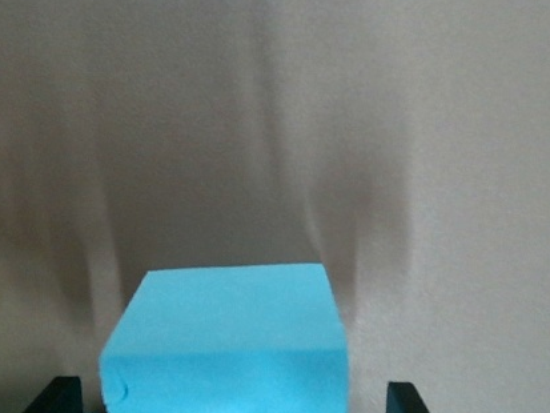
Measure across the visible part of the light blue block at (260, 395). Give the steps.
Physical span ≈ 5.5 cm
Opposite edges: (104, 397), (347, 394)
Span in the image = √((347 − 104)² + (397 − 394)²) = 243 px
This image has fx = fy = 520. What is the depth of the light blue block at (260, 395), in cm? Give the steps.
Distance from the camera = focal length × physical span / span in the image = 520 × 5.5 / 243 = 11.8 cm
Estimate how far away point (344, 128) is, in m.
0.17
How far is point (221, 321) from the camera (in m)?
0.13
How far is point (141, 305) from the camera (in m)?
0.14
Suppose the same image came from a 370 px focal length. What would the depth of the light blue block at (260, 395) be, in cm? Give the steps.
Distance from the camera = focal length × physical span / span in the image = 370 × 5.5 / 243 = 8.4 cm
